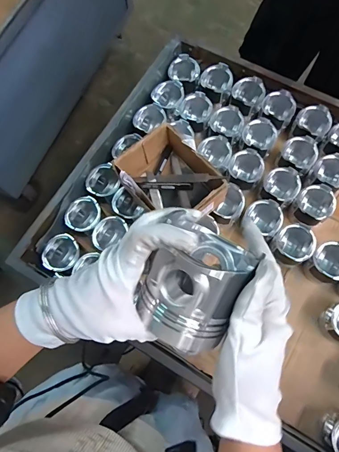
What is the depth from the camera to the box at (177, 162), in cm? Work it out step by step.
Opposite edges: (138, 141), (211, 211)
True size parallel to the image plane ≈ 22.4 cm
Apparent size = sqrt((211 - 138)^2 + (211 - 141)^2) = 101 px
Focal length ≈ 330 px
Depth = focal length * true size / apparent size = 330 * 22.4 / 101 = 73.2 cm
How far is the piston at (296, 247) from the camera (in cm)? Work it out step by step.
Opposite edges: (270, 245), (316, 245)
True size parallel to the image plane ≈ 10.5 cm
Apparent size = 316 - 270 = 46 px
Depth = focal length * true size / apparent size = 330 * 10.5 / 46 = 75.3 cm
